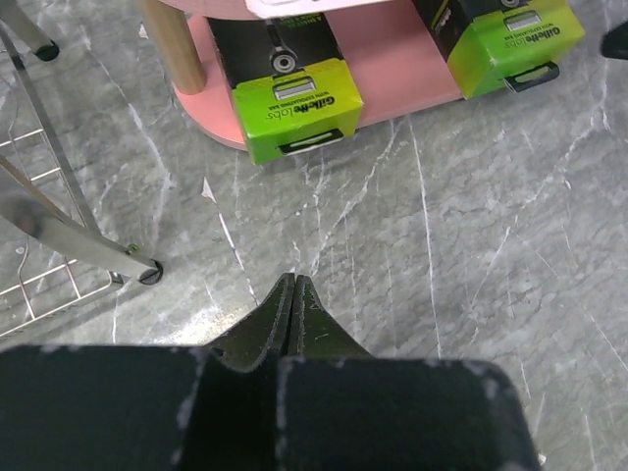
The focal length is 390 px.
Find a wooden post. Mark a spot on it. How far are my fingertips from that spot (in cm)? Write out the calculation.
Where the fingertips would meet: pixel (297, 283), depth ≈ 14.9 cm
Wooden post: pixel (164, 22), depth ≈ 27.8 cm
Ahead = object depth − fingertip depth = 27.8 − 14.9 = 12.9 cm
Right of the fingertips ≈ -10.3 cm
Down from the fingertips ≈ -17.6 cm
Straight-line distance = √(ahead² + right² + down²) = √(12.9² + (-10.3)² + (-17.6)²) = 24.1 cm
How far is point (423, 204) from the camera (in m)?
0.38
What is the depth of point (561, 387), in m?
0.34
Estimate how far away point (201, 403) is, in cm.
3.6
